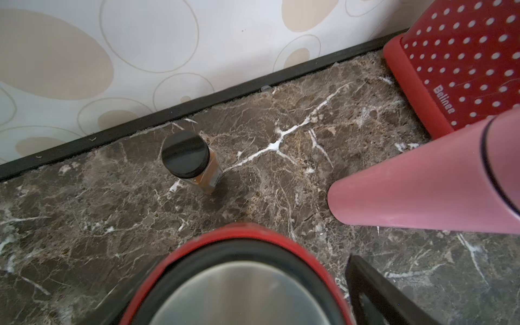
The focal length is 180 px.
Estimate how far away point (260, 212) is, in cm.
26.7
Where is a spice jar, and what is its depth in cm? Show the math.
Position in the image: (187, 158)
Edges: (180, 179), (204, 140)
Size in pixels = √((204 - 180)² + (179 - 140)²) = 46 px
Actual size ≈ 4.1 cm
Depth = focal length · actual size / size in pixels = 180 · 4.1 / 46 = 16.0 cm
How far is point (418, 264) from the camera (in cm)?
26.5
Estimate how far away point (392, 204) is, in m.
0.16
